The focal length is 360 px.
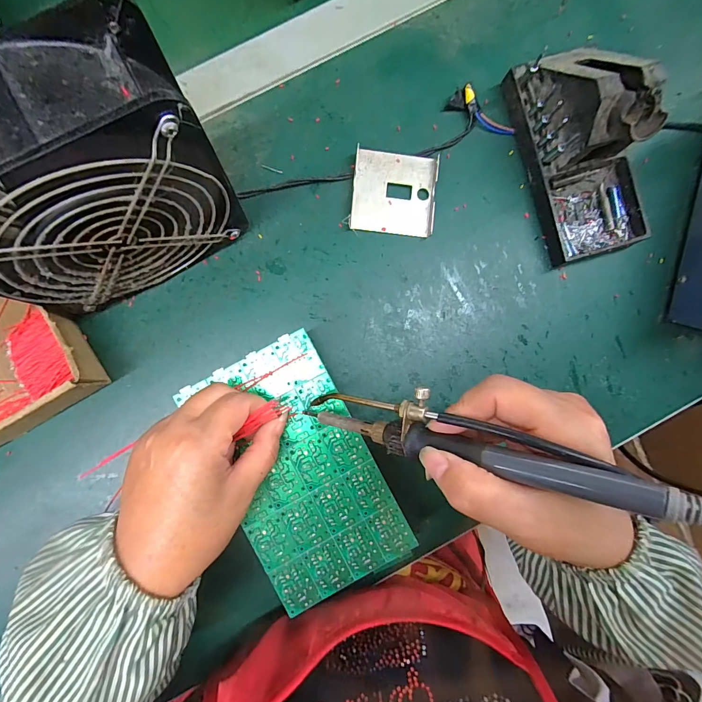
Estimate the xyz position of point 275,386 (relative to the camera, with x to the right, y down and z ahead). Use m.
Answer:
(-0.054, 0.026, 0.254)

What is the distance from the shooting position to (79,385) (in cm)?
24.4

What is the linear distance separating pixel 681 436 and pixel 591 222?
74.6 cm

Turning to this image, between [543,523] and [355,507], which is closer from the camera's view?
[543,523]

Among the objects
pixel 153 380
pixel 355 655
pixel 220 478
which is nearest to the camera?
pixel 220 478

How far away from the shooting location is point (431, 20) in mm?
329

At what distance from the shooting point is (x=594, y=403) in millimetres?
321

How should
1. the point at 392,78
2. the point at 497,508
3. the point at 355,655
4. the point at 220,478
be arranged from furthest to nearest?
the point at 392,78
the point at 355,655
the point at 220,478
the point at 497,508

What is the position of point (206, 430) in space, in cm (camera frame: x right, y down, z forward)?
(-7.7, 4.3, 18.7)

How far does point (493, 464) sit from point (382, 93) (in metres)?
0.31

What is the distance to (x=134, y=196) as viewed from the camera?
187 millimetres

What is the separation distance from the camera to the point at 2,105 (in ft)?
0.48

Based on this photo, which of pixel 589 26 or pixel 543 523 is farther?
pixel 589 26

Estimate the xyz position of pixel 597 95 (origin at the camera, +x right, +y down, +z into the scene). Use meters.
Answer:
(0.166, -0.171, 0.262)

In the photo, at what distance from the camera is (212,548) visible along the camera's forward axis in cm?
18.9

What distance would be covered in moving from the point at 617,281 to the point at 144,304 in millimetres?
404

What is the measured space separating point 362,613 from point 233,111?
0.39m

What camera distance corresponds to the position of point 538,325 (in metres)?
0.32

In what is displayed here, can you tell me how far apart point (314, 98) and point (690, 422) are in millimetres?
924

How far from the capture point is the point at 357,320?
0.30m

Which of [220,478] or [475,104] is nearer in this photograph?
[220,478]

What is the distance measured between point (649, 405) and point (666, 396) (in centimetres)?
1.9

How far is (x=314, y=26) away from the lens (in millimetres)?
320
